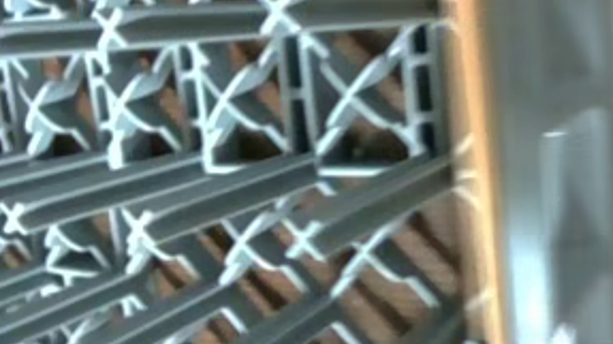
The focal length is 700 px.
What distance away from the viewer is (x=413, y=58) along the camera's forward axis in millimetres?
217

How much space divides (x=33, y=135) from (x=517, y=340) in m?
0.267

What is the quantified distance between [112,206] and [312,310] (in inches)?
2.99

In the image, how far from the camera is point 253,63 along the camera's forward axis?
253 millimetres

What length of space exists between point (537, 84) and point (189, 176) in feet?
0.579

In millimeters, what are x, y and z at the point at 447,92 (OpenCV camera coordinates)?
(45, -25, 216)

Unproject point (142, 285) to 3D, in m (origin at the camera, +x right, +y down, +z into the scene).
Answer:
(-0.069, 0.049, 0.319)

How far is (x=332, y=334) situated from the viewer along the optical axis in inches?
10.78

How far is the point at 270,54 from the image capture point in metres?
0.249

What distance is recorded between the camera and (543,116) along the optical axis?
0.117m

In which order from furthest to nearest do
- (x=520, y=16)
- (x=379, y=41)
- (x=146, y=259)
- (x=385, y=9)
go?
1. (x=146, y=259)
2. (x=379, y=41)
3. (x=385, y=9)
4. (x=520, y=16)

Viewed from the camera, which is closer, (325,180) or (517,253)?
(517,253)

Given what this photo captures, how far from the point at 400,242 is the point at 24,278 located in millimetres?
194

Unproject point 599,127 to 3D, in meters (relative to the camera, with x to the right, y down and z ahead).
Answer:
(0.066, -0.010, 0.148)

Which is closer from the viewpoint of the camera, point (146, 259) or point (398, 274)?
point (398, 274)

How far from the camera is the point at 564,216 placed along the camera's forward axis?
12.6 centimetres

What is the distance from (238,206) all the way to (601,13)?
0.118m

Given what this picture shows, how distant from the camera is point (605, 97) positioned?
151 millimetres

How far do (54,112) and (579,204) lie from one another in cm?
24.6

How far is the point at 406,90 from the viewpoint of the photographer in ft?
0.723

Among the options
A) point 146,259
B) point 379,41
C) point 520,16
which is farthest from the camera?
point 146,259

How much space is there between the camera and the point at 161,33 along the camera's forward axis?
189mm
